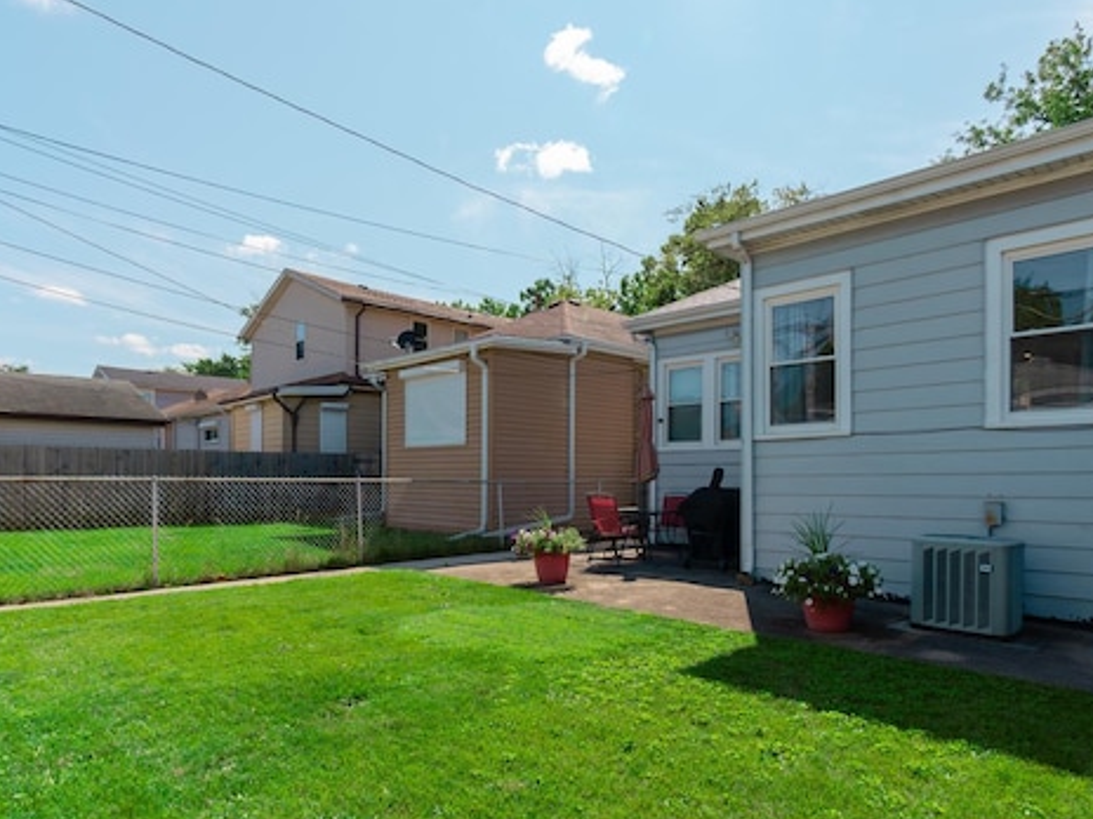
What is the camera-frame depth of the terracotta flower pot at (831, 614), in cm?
533.2
